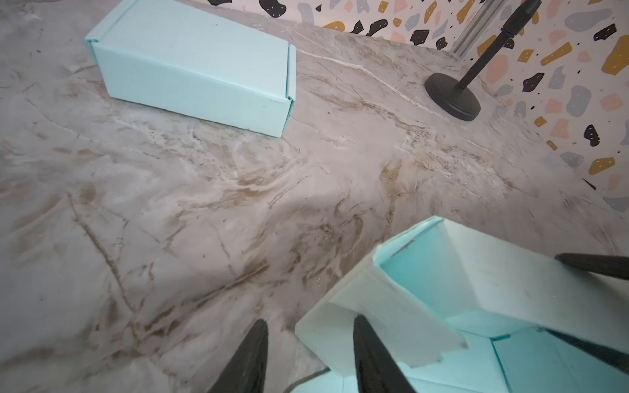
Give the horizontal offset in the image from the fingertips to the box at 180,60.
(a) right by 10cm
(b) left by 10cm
b

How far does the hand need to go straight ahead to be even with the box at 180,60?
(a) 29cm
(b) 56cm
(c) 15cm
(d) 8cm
c

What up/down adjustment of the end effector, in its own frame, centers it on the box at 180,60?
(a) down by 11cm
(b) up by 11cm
b

